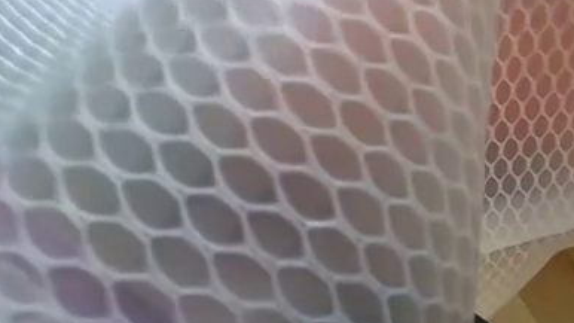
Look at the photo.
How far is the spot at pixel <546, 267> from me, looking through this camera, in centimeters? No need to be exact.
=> 16 cm
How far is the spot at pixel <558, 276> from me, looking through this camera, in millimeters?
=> 156 mm
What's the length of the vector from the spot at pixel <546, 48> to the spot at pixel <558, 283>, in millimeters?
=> 87 mm
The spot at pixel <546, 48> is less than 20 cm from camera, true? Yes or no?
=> yes
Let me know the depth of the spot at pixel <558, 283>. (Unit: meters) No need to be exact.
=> 0.16 m
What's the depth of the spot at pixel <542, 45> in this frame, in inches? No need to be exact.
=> 5 in
